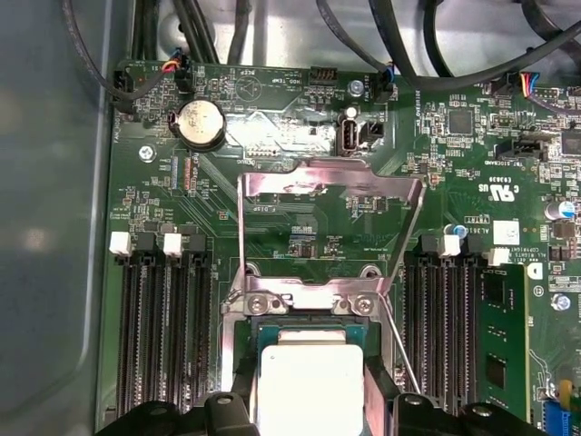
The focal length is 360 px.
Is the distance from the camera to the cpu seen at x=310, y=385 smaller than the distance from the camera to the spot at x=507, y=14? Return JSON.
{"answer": true}
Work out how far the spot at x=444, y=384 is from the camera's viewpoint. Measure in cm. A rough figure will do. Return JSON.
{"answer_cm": 16}
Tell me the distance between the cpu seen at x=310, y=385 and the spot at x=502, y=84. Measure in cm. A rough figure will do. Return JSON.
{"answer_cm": 16}
